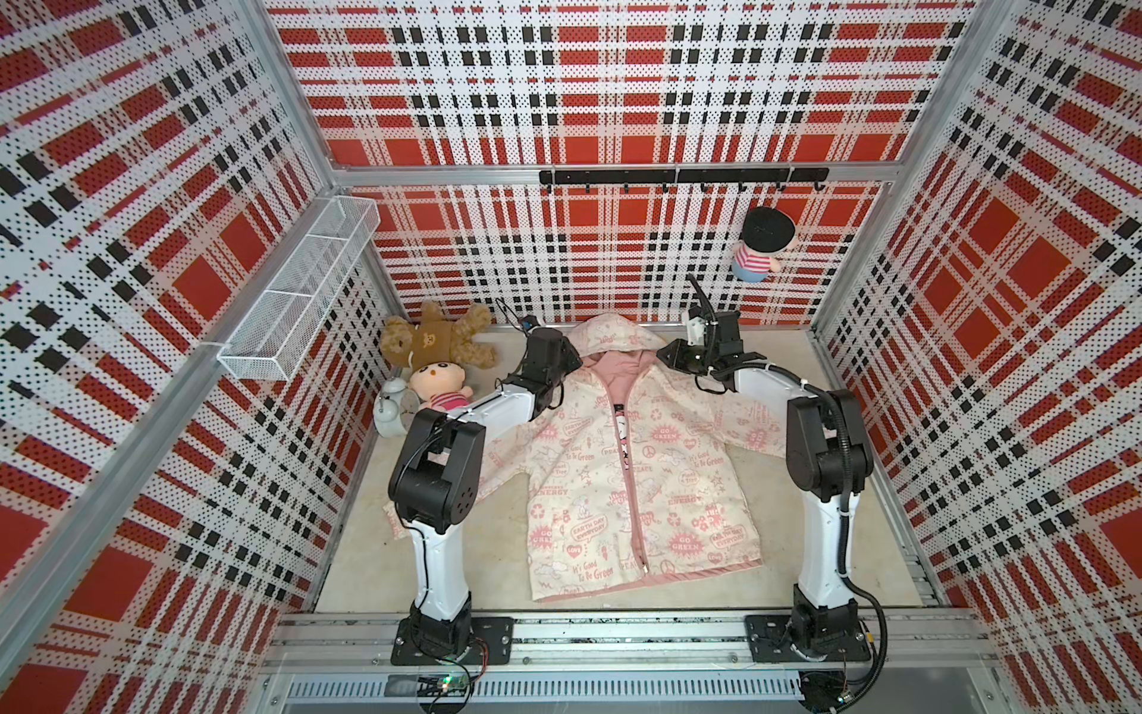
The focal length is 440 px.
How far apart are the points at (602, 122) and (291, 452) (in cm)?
86.3
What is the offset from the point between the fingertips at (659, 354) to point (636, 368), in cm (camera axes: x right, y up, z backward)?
-4.4, -3.1, -10.0
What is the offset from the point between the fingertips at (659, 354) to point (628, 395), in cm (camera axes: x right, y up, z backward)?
-6.9, -9.9, -4.1
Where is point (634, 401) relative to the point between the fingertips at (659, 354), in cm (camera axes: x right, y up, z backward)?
-5.4, -11.2, -4.0
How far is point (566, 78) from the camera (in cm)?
79.1
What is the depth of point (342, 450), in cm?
97.4
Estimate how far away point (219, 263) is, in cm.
66.1
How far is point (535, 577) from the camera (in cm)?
80.1
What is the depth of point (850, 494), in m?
0.59
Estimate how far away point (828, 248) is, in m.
1.09
